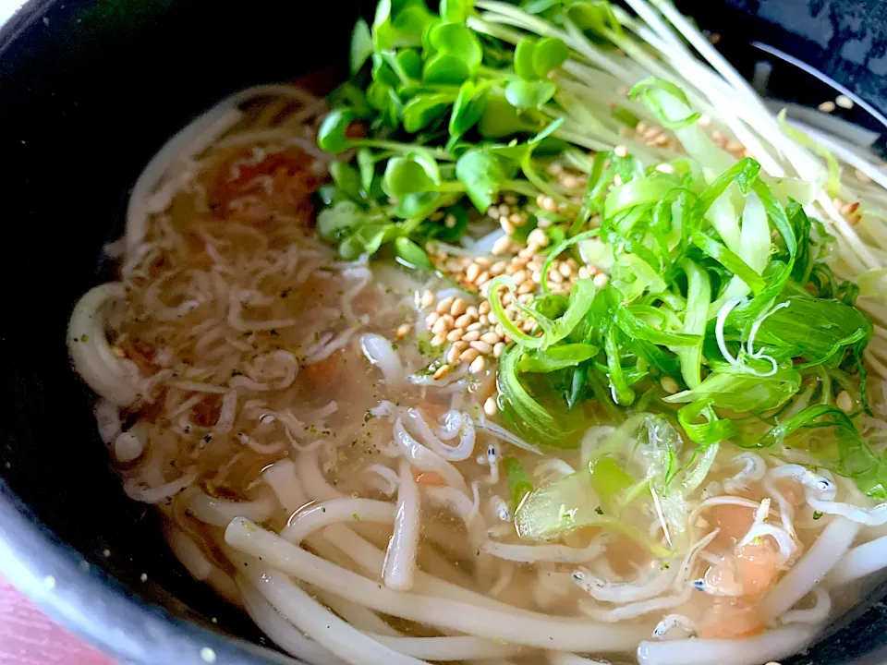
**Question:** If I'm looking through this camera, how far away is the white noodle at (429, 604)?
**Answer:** roughly 16.8 cm

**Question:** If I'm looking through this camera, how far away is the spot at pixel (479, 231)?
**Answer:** roughly 21.5 cm

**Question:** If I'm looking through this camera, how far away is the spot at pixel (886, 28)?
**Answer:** roughly 21.2 cm

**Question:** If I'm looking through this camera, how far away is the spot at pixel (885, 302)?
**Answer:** roughly 19.1 cm

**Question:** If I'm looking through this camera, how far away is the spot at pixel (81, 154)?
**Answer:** roughly 19.6 cm

